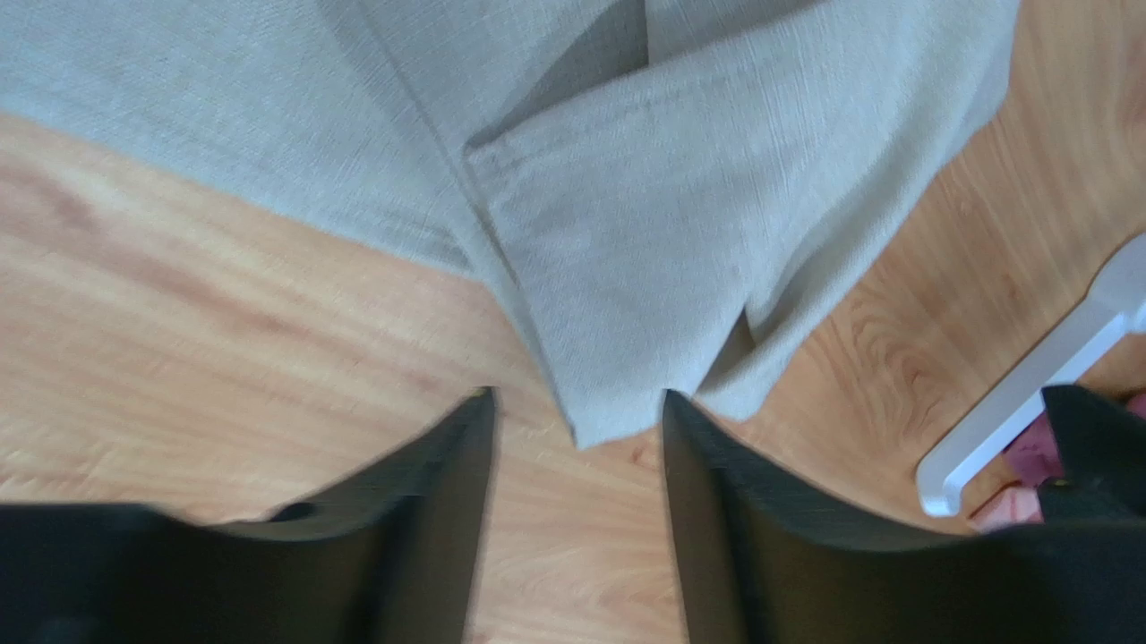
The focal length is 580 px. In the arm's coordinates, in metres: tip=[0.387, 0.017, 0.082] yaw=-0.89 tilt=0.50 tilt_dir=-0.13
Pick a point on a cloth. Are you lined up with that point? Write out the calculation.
Cloth: at (627, 199)
Where the gripper would land: (513, 294)
Gap right in the picture ≈ 0.033 m
Gap up in the picture ≈ 0.035 m
Picture right, in the arm's axes = (cos(yaw), sin(yaw)) = (cos(-0.89), sin(-0.89)) = (0.629, -0.777)
Picture up, in the arm's axes = (-sin(yaw), cos(yaw)) = (0.777, 0.629)
Move = gap right · picture right + gap up · picture up = 0.033 · (0.629, -0.777) + 0.035 · (0.777, 0.629) = (0.048, -0.004) m
Target = tip + move = (0.387, 0.017) + (0.048, -0.004) = (0.435, 0.013) m
Length of the move = √(0.048² + (-0.004)²) = 0.048 m
Lined up (within 0.02 m)? 0.048 ≥ 0.02, so no
